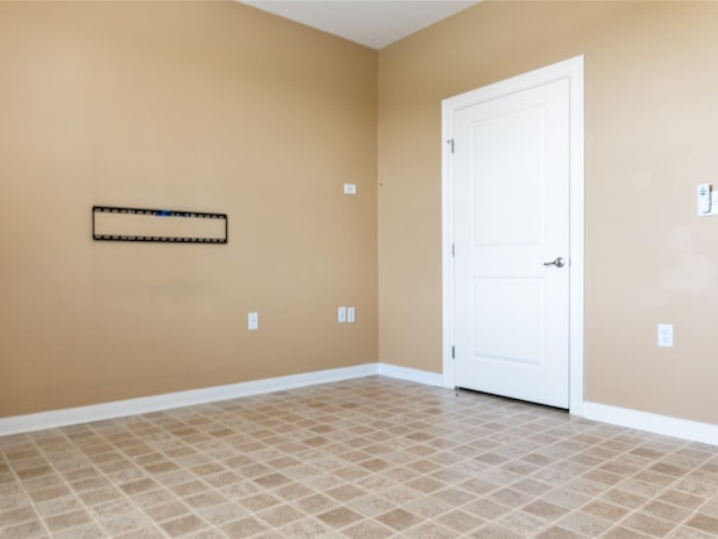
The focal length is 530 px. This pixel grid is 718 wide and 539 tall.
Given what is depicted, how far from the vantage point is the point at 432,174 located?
13.5ft

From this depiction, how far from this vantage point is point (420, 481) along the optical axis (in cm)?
220

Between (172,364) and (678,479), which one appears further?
(172,364)

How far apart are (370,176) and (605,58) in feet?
6.58

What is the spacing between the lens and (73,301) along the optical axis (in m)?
3.03

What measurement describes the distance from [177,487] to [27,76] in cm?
237

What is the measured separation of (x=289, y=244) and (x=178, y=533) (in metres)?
2.49

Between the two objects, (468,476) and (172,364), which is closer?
(468,476)

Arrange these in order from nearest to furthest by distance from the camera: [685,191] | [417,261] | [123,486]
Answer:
[123,486]
[685,191]
[417,261]

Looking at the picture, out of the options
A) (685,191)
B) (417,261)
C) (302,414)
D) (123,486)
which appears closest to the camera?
(123,486)

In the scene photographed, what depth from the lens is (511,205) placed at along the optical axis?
11.7ft

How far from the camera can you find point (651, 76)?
2877 mm

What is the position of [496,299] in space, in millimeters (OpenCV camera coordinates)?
(948, 209, 3663)

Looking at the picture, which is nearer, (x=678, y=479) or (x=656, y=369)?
(x=678, y=479)

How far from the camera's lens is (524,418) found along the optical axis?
3.15 meters

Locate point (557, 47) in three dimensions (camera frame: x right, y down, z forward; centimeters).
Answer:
(123, -138, 330)

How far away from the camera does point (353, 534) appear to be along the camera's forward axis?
176cm

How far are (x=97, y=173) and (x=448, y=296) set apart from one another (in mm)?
2517

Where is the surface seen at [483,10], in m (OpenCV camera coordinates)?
(0.88, -1.81, 3.72)

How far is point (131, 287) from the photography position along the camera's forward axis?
3239 mm

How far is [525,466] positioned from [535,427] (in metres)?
0.64

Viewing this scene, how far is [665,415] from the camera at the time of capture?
282 cm

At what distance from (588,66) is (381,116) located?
183 centimetres
